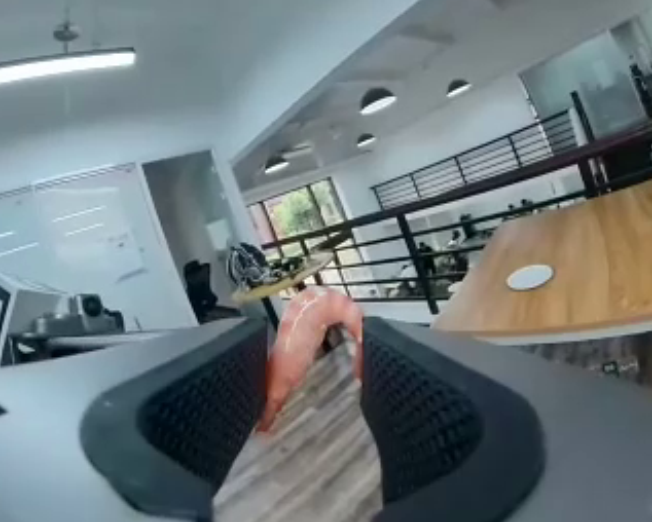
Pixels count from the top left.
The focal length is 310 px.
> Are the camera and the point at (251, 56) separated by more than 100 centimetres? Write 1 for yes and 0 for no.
1
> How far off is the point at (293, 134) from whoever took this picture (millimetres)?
Approx. 6403 millimetres.
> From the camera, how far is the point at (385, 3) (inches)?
Approx. 56.2 inches.
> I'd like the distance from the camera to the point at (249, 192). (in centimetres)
Approx. 694.3 centimetres.
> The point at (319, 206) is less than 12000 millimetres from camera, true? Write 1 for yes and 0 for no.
1
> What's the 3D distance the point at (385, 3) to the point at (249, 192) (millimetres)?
Approx. 5920 millimetres.
